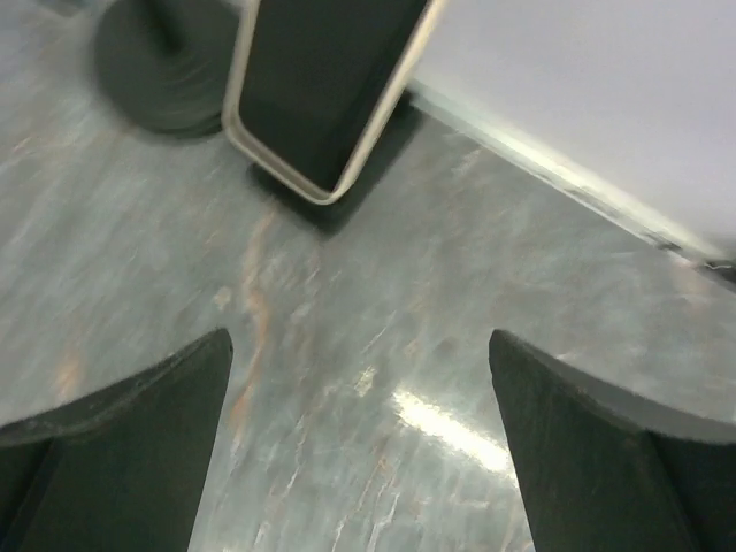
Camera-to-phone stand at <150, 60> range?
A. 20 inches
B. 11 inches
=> B.
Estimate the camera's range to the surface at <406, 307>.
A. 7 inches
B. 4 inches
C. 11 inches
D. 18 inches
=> C.
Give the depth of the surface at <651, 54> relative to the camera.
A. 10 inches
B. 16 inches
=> A.
